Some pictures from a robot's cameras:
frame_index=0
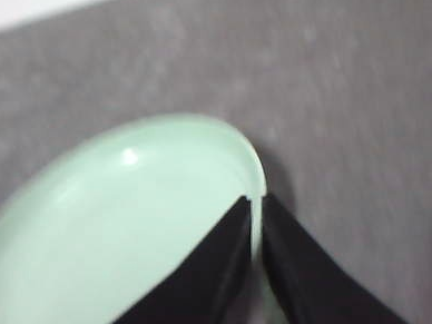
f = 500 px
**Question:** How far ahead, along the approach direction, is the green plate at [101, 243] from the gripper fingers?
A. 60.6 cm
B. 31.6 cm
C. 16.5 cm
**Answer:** C

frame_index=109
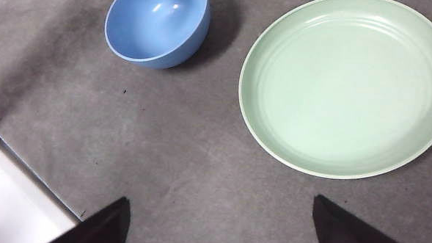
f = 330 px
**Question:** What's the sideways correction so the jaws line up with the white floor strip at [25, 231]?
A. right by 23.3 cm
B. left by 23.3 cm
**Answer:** B

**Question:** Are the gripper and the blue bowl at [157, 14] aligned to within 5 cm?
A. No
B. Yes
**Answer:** A

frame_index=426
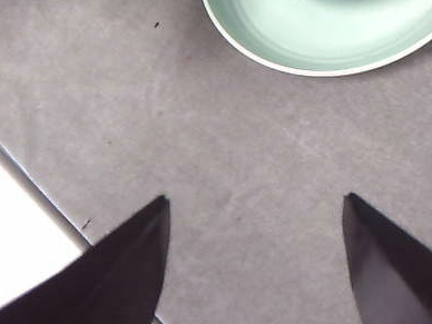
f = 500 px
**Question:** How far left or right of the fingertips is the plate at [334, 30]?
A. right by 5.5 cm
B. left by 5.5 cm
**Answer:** A

